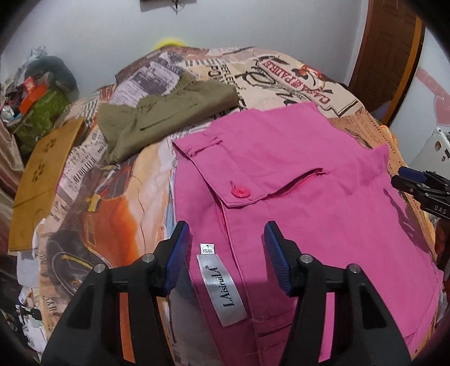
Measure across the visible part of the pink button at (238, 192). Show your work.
Real size ≈ 1.7 cm
Edge pixels: (231, 192), (250, 192)
Size in pixels = 250 - 231 = 19 px
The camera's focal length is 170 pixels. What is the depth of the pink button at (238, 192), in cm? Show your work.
Depth = focal length · real size / size in pixels = 170 · 1.7 / 19 = 15.2 cm
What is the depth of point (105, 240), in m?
0.182
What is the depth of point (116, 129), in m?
0.305
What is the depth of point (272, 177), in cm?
17.6
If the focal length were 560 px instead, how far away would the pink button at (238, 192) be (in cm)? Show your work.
Depth = focal length · real size / size in pixels = 560 · 1.7 / 19 = 50.1 cm
